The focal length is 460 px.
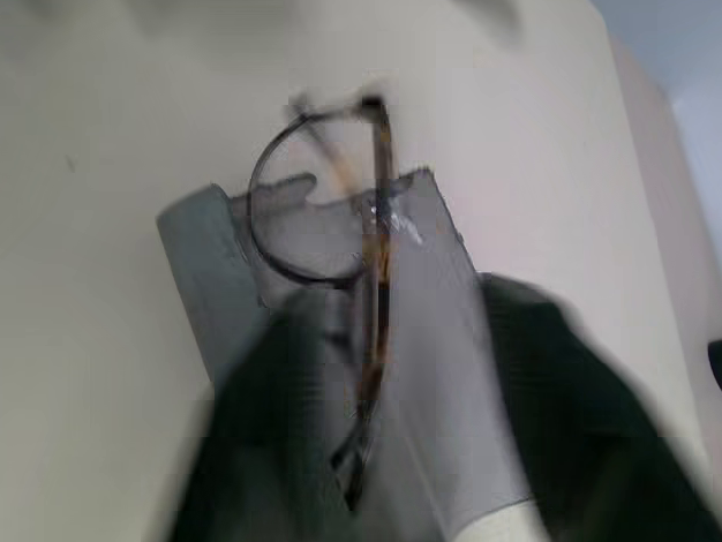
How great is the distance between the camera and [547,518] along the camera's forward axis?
2.73 inches

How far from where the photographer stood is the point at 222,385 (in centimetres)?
7.0

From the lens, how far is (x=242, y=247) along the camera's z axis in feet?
0.377

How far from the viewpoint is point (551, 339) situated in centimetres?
7.3
